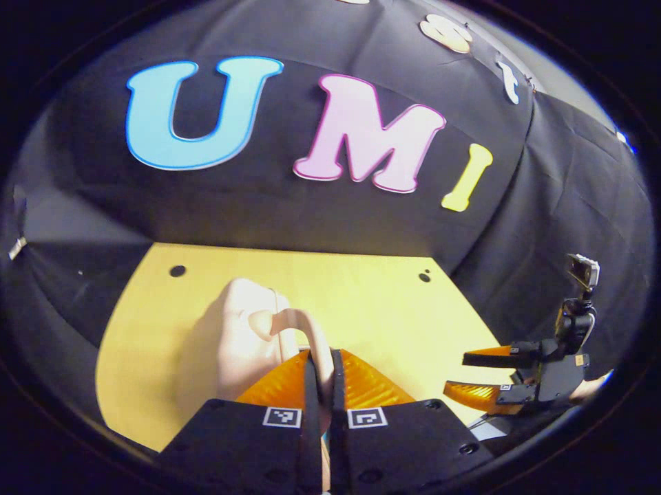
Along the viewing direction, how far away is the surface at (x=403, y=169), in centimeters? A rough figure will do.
I'd estimate 55 centimeters.

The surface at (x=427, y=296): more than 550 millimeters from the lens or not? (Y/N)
Y.

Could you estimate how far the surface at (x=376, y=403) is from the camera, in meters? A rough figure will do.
It's roughly 0.07 meters from the lens.

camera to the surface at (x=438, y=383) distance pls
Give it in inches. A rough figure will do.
The camera is 16 inches from the surface at (x=438, y=383).

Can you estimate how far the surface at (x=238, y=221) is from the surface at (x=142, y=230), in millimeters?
They're about 369 millimeters apart.

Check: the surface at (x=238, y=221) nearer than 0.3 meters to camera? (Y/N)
N.

